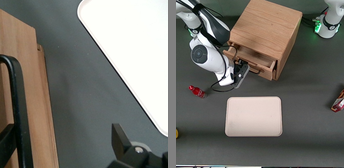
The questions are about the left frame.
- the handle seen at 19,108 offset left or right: left 3.6 centimeters
